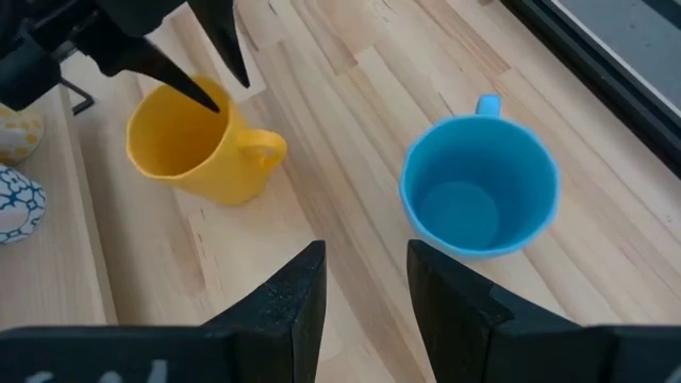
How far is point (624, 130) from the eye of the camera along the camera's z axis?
0.950 feet

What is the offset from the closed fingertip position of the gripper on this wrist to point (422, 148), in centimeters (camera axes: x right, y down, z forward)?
(4.4, -4.9, 11.5)

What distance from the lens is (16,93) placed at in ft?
0.539

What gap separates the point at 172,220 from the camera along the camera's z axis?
0.343 meters

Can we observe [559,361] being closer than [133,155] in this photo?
Yes

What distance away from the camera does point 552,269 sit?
0.266 m

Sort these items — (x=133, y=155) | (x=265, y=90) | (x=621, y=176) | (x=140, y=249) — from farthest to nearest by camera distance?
(x=265, y=90), (x=140, y=249), (x=621, y=176), (x=133, y=155)

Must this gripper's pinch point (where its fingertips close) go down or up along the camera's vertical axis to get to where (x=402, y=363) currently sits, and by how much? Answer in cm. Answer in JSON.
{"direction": "down", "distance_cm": 11.1}

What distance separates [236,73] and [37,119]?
0.868 feet

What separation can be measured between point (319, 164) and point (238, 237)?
0.103m

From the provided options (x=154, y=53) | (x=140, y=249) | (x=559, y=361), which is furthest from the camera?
(x=140, y=249)

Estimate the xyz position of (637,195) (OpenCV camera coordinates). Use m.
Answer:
(0.238, 0.000, 0.271)

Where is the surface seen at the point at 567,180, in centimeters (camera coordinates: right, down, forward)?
(19.1, -1.2, 28.5)

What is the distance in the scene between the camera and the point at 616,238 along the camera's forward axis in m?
0.264

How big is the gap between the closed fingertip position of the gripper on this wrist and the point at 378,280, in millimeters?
187

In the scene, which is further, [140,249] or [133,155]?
[140,249]

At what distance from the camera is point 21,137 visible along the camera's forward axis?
337mm

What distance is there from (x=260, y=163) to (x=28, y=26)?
0.531 ft

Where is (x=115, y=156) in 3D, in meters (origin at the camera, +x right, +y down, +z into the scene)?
(-0.250, -0.043, 0.384)

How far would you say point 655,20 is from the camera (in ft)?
1.008

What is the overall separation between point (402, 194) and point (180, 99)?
19.2cm

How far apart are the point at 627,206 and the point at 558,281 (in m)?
0.083

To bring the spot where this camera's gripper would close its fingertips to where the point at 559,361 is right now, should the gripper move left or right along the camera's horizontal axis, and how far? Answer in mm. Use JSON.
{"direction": "right", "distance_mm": 18}

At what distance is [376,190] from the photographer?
313mm

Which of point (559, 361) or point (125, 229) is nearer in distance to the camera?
point (559, 361)

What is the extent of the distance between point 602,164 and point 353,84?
9.17 inches

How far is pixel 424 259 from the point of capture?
0.295ft
